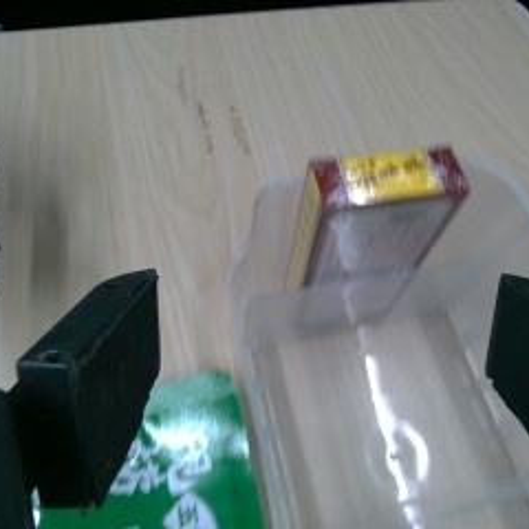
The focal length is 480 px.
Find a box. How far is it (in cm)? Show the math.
Location: (378, 225)
Edges: (298, 224), (458, 206)
Apparent size = sqrt((458 - 298)**2 + (224 - 206)**2) = 161 px
Actual size ~ 6.4 cm
Distance = focal length * actual size / apparent size = 480 * 6.4 / 161 = 19.1 cm
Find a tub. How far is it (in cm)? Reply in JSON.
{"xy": [395, 439], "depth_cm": 25.5}
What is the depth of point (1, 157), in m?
0.326
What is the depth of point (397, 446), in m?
0.253
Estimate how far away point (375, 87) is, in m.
0.395
